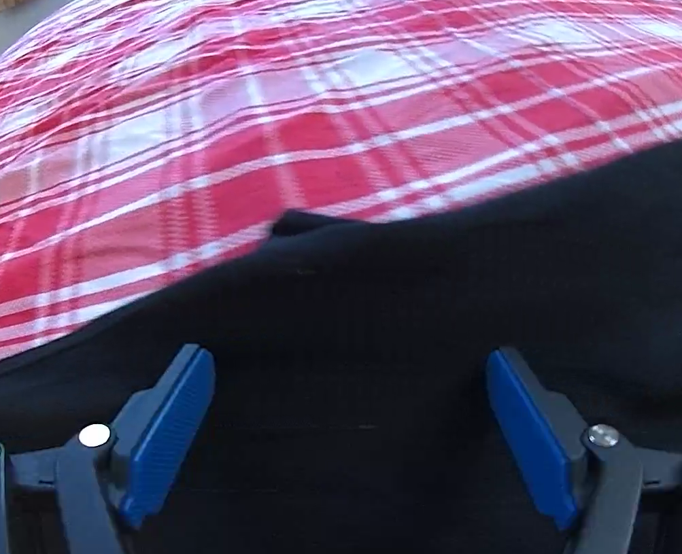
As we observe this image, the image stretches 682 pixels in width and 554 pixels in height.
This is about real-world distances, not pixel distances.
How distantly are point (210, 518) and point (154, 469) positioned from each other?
1.33 inches

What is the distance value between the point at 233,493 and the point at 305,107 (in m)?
0.195

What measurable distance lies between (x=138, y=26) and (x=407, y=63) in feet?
1.276

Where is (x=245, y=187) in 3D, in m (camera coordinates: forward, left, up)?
(0.180, 0.043, 0.040)

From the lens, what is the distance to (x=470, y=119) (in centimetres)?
19.7

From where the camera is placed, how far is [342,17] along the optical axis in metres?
0.309

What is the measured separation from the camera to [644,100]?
0.622 feet

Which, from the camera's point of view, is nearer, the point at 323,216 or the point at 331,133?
the point at 323,216

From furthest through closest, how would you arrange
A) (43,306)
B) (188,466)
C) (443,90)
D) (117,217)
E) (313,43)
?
(313,43), (443,90), (117,217), (43,306), (188,466)

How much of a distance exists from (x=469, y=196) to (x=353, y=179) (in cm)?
5.0

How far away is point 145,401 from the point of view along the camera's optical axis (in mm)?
86

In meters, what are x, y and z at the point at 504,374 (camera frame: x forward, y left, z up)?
(0.099, -0.041, -0.026)

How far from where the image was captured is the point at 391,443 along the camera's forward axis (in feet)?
0.347

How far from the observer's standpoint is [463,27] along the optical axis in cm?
27.4

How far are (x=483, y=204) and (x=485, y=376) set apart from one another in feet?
0.194

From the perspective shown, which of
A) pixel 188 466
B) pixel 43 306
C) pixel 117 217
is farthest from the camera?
pixel 117 217

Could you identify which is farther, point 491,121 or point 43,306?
point 491,121

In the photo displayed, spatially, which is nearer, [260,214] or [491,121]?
[260,214]

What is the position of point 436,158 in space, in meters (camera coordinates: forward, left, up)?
(0.181, -0.043, 0.054)

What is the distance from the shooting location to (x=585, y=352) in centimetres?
11.2

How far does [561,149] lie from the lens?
172mm

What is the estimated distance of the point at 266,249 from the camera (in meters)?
0.131

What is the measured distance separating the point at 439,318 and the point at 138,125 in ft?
0.739
